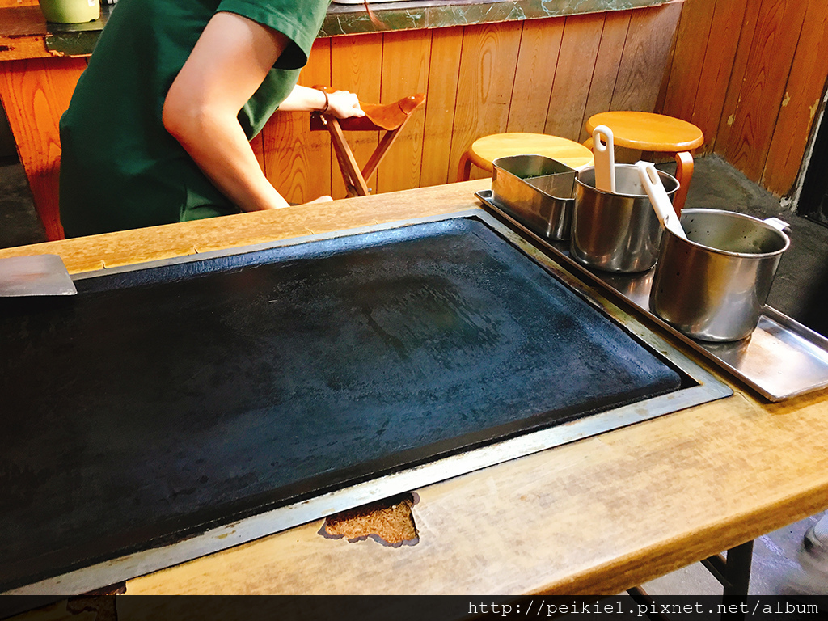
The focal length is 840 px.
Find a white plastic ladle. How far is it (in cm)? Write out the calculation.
Location: (659, 198)
Opposite edges: (641, 162), (682, 238)
Size in the image = sqrt((682 - 641)^2 + (238 - 162)^2) = 86 px
True size: about 9.4 cm
Depth = focal length * true size / size in the image = 840 * 9.4 / 86 = 91.8 cm
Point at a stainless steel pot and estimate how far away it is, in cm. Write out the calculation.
Location: (716, 274)
Opposite edges: (673, 325), (770, 219)
Size in the image = sqrt((770 - 673)^2 + (325 - 219)^2) = 144 px
True size: about 14.8 cm
Depth = focal length * true size / size in the image = 840 * 14.8 / 144 = 86.3 cm
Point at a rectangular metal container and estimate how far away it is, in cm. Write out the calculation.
Location: (537, 193)
Opposite edges: (498, 158), (572, 226)
Size in the image = sqrt((572 - 498)^2 + (226 - 158)^2) = 100 px
True size: about 13.3 cm
Depth = focal length * true size / size in the image = 840 * 13.3 / 100 = 111.7 cm
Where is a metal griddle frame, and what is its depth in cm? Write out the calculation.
Location: (422, 472)
Opposite edges: (10, 591), (661, 338)
Size in the image = sqrt((661 - 10)^2 + (591 - 338)^2) = 698 px
True size: about 60.4 cm
Depth = focal length * true size / size in the image = 840 * 60.4 / 698 = 72.7 cm
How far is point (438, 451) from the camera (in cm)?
74.1
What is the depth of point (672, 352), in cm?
87.4
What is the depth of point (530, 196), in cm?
109.1
